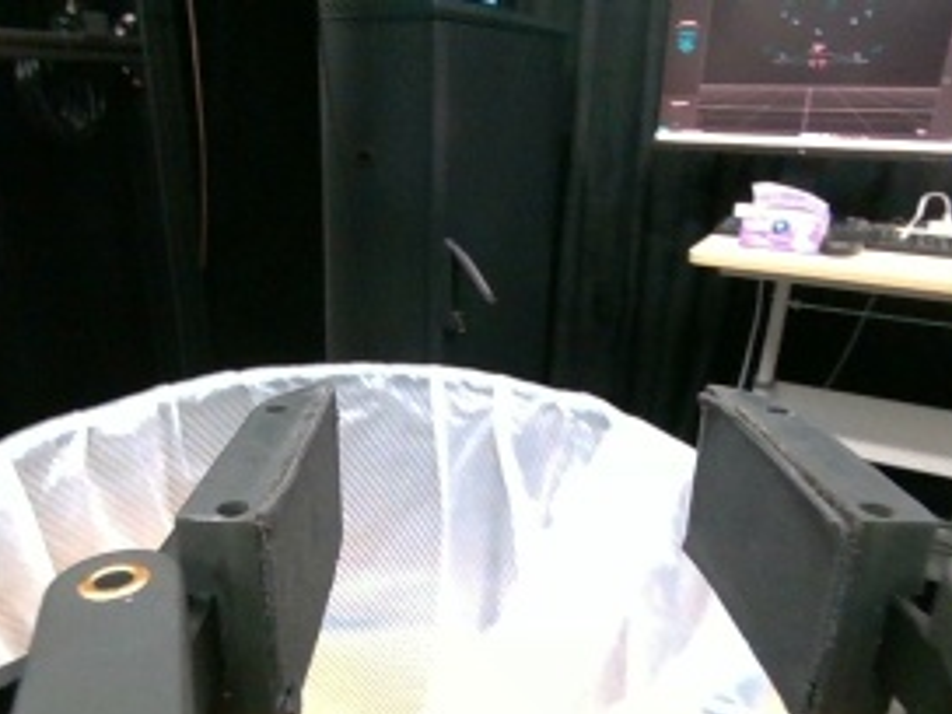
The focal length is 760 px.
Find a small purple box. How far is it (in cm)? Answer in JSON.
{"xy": [785, 218], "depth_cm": 133.5}
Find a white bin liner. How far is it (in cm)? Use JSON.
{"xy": [68, 509], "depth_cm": 25.2}
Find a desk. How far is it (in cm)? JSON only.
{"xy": [943, 264], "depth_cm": 128.2}
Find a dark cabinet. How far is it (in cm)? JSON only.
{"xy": [446, 173], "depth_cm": 151.5}
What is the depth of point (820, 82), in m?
1.514
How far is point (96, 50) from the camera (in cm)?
122.2
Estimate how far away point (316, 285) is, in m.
1.774
